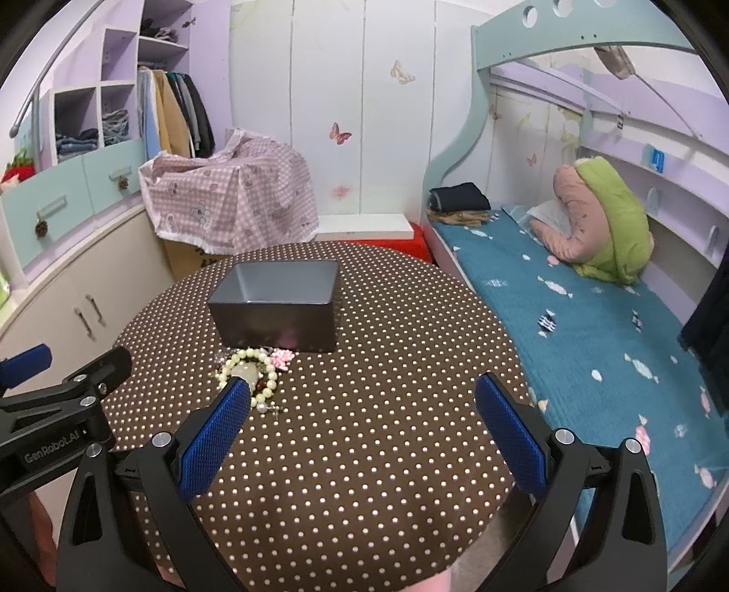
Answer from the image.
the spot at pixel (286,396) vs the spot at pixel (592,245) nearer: The spot at pixel (286,396).
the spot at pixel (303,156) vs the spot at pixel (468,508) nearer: The spot at pixel (468,508).
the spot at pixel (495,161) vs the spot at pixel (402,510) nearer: The spot at pixel (402,510).
